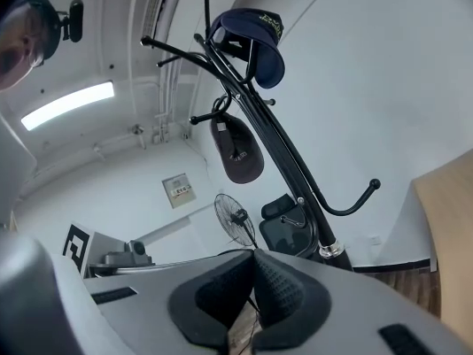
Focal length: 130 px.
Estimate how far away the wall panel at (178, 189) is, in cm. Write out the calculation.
Actual span ~ 47.7 cm
Edge pixels: (166, 195), (190, 185)
Span in pixels = sqrt((190 - 166)**2 + (195 - 185)**2) = 26 px
Distance = focal length * actual span / span in pixels = 130 * 47.7 / 26 = 238.5 cm
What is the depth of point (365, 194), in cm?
21.5
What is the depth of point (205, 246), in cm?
223.9
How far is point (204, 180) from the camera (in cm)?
263.0
